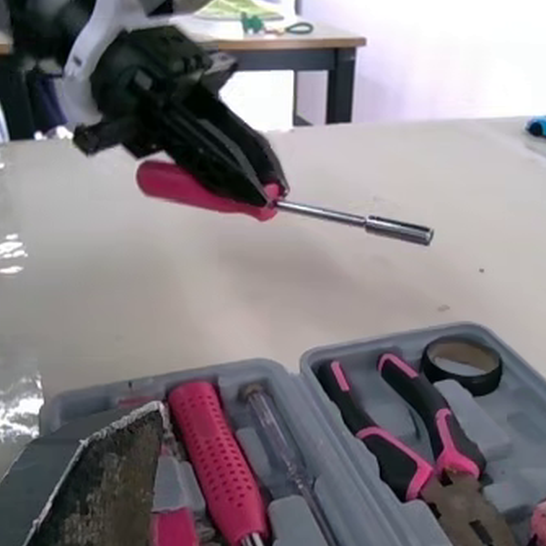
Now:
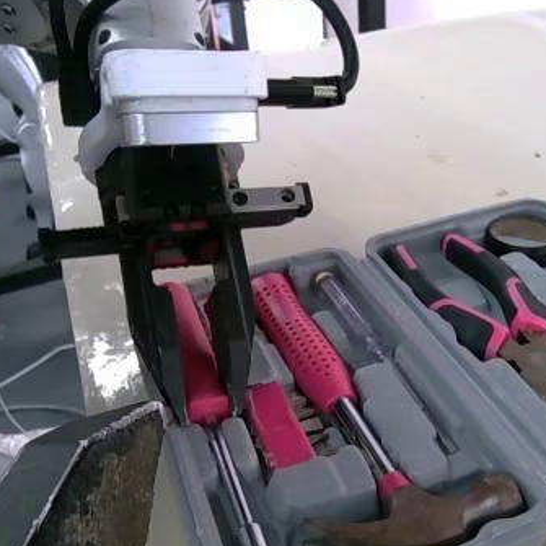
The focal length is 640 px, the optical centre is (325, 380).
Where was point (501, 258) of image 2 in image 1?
[434, 384]
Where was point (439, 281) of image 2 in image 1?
[371, 403]
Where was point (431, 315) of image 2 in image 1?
[355, 444]
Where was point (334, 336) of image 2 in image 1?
[255, 458]
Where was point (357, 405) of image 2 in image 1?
[267, 542]
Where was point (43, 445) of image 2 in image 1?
on the gripper
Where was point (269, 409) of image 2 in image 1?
[173, 541]
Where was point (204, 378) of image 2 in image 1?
hidden
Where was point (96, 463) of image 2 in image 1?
on the gripper
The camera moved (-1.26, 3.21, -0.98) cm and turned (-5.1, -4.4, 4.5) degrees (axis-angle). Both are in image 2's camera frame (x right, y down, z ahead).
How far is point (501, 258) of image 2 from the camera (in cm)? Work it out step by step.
Same point in image 1: (434, 384)
Lens distortion: small
With the camera's turn undone = (434, 384) rotated by (5.1, 4.4, -4.5) degrees = (484, 316)
Shift in y = 316 - 258 = 58 px
Pixels from centre = 316 - 380 = -64 px
Depth = (focal length × move down - pixels from centre × move ahead) / shift = (640 × 3.21 - (-64) × (-0.98)) / 58 = (2054.4 - 62.72) / 58 = 1991.68 / 58 = 34.3 cm
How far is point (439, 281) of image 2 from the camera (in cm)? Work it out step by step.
Same point in image 1: (371, 403)
Lens distortion: small
With the camera's turn undone = (371, 403) rotated by (5.1, 4.4, -4.5) degrees = (420, 340)
Shift in y = 340 - 281 = 59 px
Pixels from centre = 340 - 380 = -40 px
Depth = (focal length × move down - pixels from centre × move ahead) / shift = (640 × 3.21 - (-40) × (-0.98)) / 59 = (2054.4 - 39.2) / 59 = 2015.2 / 59 = 34.2 cm
